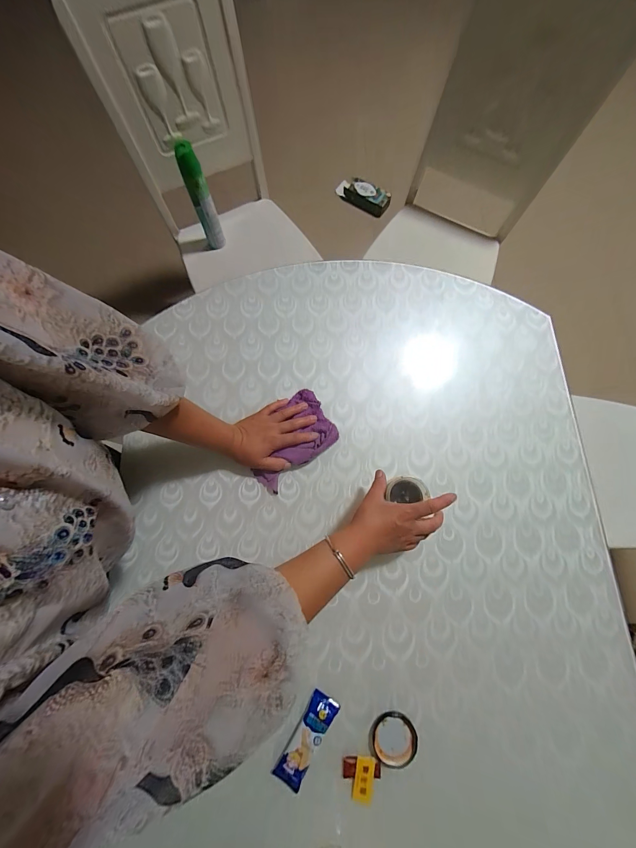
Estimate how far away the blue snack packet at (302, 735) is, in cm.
45.0
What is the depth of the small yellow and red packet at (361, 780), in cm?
44.0
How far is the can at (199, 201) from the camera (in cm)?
91.1
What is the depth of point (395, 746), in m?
0.45
